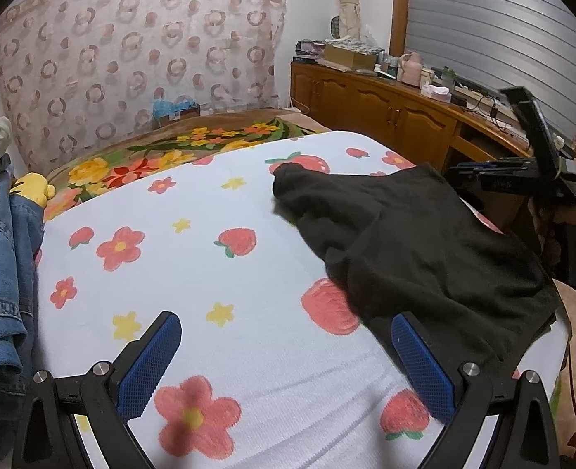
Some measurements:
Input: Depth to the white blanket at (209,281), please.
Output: Depth: 7.0 inches.
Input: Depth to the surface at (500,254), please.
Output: Depth: 7.6 inches.
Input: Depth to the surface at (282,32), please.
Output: Depth: 59.0 inches.
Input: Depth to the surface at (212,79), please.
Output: Depth: 59.4 inches.
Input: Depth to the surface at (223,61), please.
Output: Depth: 57.3 inches.
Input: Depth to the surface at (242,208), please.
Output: Depth: 9.4 inches.
